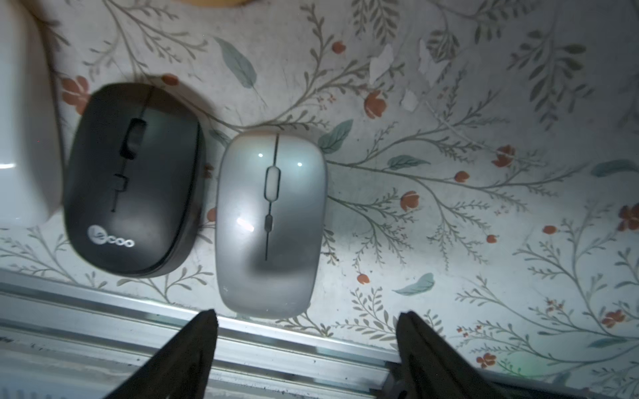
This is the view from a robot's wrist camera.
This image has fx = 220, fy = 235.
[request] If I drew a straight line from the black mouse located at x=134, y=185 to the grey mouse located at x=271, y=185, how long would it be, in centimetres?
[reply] 7
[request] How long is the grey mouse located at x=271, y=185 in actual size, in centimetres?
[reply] 10
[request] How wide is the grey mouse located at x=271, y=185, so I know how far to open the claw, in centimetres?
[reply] 6
